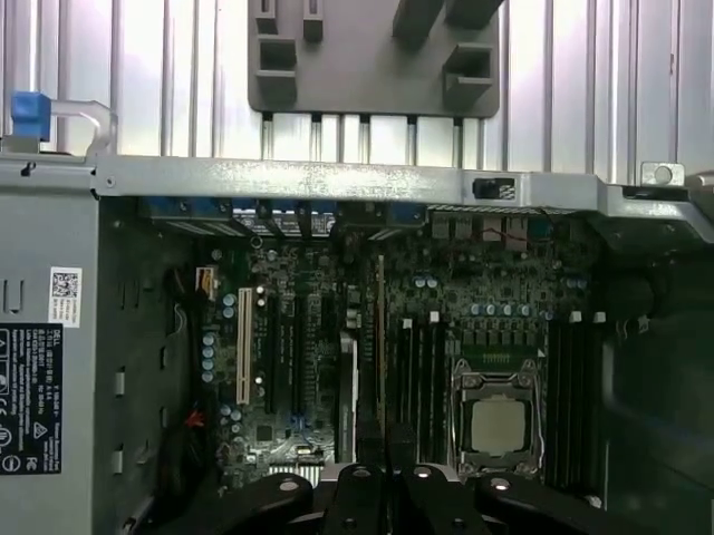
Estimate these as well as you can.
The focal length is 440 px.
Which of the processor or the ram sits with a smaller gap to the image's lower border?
the processor
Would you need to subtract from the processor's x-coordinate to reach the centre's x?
yes
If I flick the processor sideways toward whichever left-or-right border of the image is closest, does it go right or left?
right
